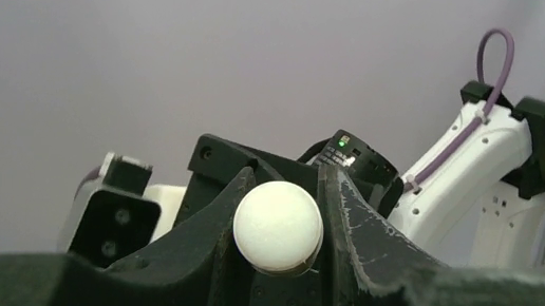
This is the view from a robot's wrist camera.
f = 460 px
Operator: Estimate the distance from the camera to the small white cap @ 277,225.
A: 3.8 inches
B: 9.4 inches
C: 14.8 inches
D: 5.9 inches
Robot: A: 3.8 inches
Operator: Do you know how wide the small white cap @ 277,225 is?
Robot: 0.8 inches
